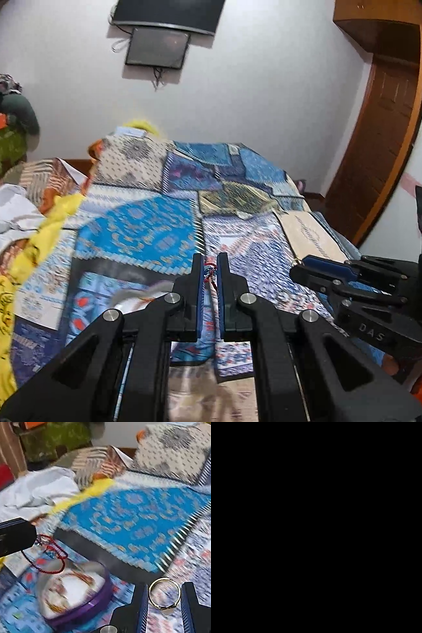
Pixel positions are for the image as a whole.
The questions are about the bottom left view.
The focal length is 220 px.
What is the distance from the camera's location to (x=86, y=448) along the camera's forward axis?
1.18 m

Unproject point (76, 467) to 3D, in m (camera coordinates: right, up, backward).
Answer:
(-0.160, 0.311, -1.122)

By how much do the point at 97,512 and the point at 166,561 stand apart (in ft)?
0.51

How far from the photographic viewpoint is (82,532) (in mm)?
364

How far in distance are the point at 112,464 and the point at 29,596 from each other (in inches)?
33.80

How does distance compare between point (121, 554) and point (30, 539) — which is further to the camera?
point (121, 554)

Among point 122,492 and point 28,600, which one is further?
point 122,492

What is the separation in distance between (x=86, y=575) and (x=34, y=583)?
0.337 feet

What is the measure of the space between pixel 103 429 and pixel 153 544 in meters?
1.67

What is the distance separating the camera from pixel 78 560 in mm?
334

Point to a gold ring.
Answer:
[164,596]

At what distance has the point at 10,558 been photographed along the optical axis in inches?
17.66

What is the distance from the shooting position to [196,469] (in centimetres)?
56.0

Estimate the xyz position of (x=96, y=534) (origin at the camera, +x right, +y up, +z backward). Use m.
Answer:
(-0.015, -0.011, -0.356)

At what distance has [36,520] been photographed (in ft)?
2.44

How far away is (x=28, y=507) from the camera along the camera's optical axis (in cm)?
78.2

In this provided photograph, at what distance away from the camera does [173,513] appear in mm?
371

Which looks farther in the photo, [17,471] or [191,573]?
[17,471]

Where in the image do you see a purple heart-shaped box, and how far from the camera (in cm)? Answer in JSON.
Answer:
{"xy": [77, 595], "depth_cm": 25.9}
